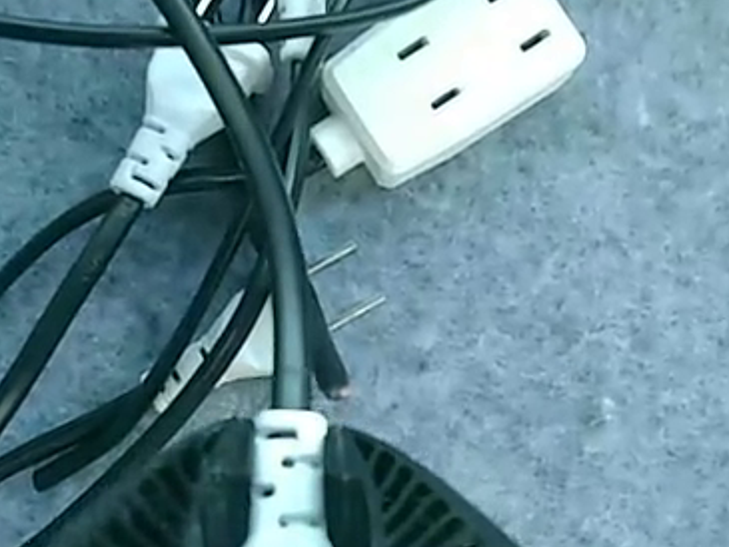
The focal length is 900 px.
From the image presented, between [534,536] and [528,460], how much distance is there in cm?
1.6

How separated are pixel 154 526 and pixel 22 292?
101 mm

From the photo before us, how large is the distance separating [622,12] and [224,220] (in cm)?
10.0

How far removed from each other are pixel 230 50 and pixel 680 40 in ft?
0.33

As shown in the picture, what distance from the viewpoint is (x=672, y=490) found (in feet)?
0.65

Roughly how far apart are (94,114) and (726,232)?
141 mm

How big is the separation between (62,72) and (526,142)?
0.10m

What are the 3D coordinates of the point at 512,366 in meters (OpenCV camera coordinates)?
(0.032, 0.020, 0.198)

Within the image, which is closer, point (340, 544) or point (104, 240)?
point (340, 544)

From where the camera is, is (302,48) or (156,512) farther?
(302,48)

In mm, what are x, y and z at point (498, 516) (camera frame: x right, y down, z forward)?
(29, 53, 196)

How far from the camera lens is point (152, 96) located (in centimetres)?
17.6

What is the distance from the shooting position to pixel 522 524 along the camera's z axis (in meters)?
0.20

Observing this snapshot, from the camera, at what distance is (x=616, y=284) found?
0.20 meters

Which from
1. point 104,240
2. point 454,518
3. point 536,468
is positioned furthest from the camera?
point 536,468

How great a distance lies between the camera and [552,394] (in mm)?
198

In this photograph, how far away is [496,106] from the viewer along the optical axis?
0.592ft

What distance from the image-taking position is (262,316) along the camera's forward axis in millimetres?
180

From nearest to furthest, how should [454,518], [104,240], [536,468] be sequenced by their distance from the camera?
[454,518], [104,240], [536,468]

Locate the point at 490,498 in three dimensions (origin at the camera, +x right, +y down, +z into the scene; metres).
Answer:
(0.027, 0.049, 0.196)

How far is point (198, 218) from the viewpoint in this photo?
19.3 cm

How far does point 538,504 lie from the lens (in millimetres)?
197

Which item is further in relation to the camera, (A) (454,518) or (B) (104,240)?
(B) (104,240)
